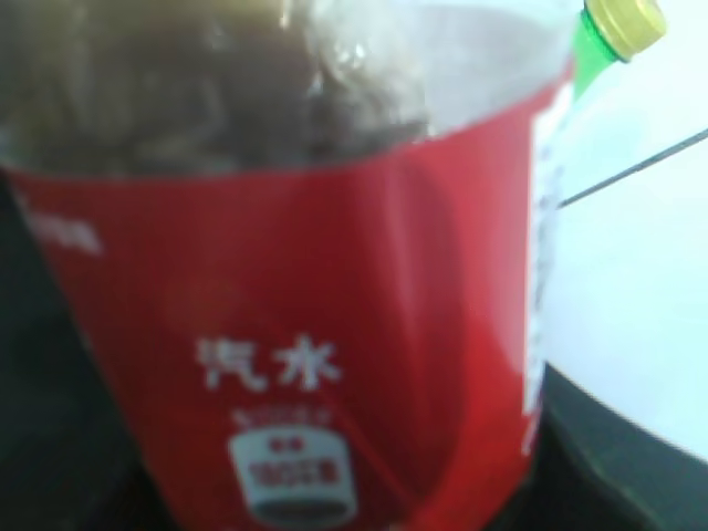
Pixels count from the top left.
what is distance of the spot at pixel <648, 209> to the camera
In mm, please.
Depth: 332 millimeters.

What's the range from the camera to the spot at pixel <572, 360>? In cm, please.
About 38.6 centimeters.

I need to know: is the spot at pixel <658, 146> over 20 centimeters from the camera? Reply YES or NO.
YES

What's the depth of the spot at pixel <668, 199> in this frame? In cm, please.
About 32.4 centimeters from the camera.

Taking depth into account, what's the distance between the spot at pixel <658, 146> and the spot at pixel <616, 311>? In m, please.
Straight line: 0.108 meters.

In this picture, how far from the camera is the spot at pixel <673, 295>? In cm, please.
33.6 centimeters.

